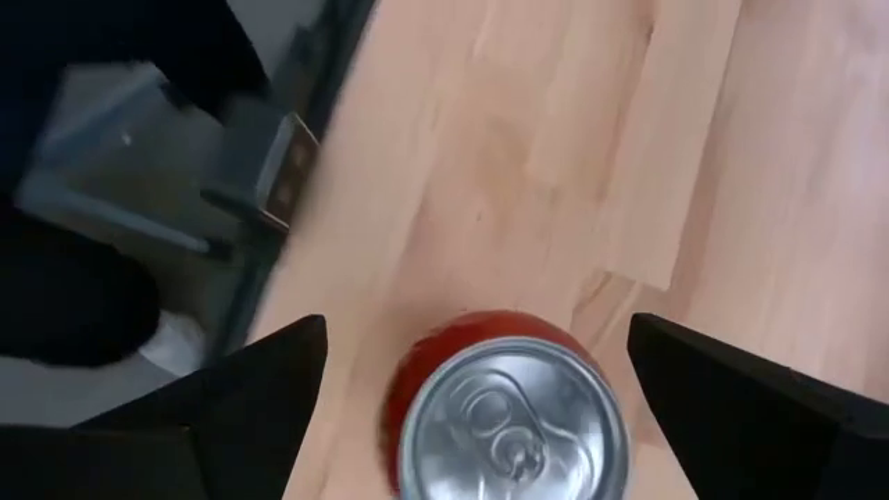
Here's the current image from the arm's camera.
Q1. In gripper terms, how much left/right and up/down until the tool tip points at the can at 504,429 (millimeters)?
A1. right by 4 millimetres, down by 18 millimetres

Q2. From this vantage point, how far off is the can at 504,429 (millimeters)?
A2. 103 millimetres

